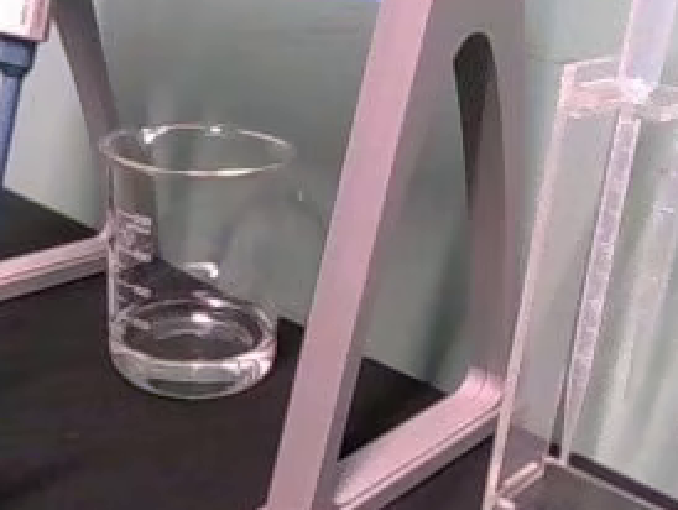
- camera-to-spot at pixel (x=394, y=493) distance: 16 inches
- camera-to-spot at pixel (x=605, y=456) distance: 18 inches
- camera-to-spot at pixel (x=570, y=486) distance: 16 inches
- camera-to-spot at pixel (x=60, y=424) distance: 18 inches
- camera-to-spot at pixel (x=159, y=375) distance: 19 inches
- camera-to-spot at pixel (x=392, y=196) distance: 14 inches
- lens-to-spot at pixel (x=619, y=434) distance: 17 inches
